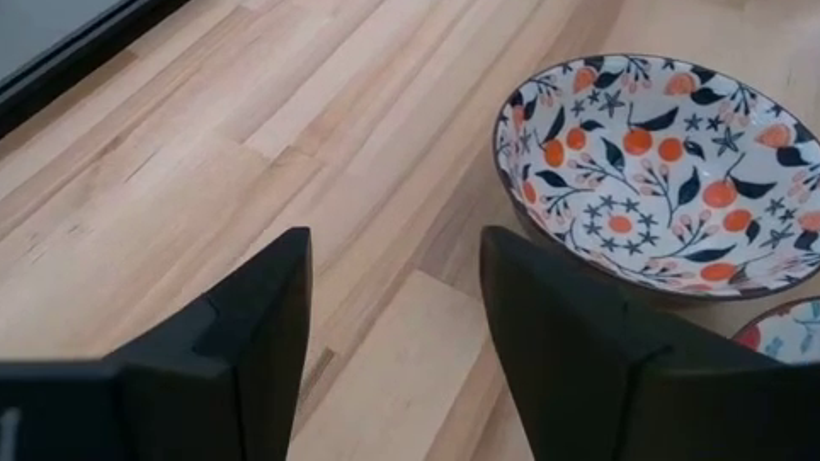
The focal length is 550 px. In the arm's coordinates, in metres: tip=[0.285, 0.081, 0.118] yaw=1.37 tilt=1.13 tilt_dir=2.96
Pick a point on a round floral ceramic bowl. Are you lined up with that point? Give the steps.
Round floral ceramic bowl: at (664, 169)
Where the gripper would land if lowered straight down: (397, 457)
Offset right in the image ≈ 0.129 m
Offset up in the image ≈ 0.110 m
Image right, in the arm's axes = (cos(yaw), sin(yaw)) = (cos(1.37), sin(1.37)) = (0.199, 0.980)
Image up, in the arm's axes = (-sin(yaw), cos(yaw)) = (-0.980, 0.199)
Move = offset right × image right + offset up × image up = 0.129 × (0.199, 0.980) + 0.110 × (-0.980, 0.199) = (-0.082, 0.148) m
New position = tip + move = (0.285, 0.081) + (-0.082, 0.148) = (0.203, 0.229) m
Length of the move = √((-0.082)² + 0.148²) = 0.169 m
Lined up (within 0.02 m)? 0.169 ≥ 0.02, so no
